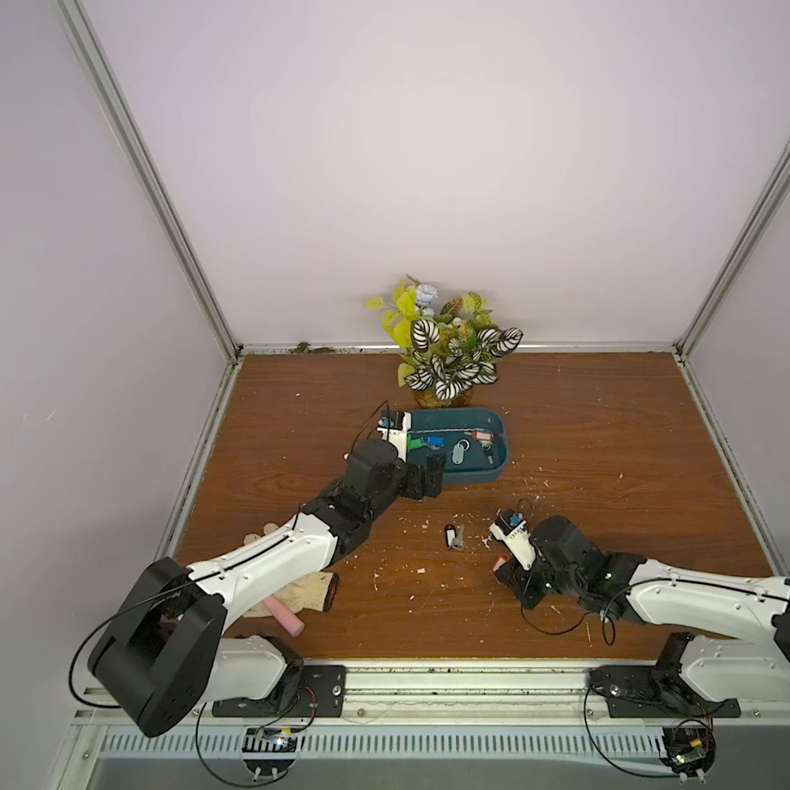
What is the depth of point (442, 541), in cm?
91.2
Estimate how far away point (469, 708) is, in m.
0.744
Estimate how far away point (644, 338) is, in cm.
127.3
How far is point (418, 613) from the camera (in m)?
0.831
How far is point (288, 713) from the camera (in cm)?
72.9
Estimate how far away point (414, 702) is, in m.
0.748
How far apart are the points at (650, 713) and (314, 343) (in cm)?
106.4
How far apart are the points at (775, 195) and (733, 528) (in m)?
0.650
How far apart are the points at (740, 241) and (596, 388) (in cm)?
42.6
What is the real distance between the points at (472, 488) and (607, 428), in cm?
35.0
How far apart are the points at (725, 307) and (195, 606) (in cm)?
120.8
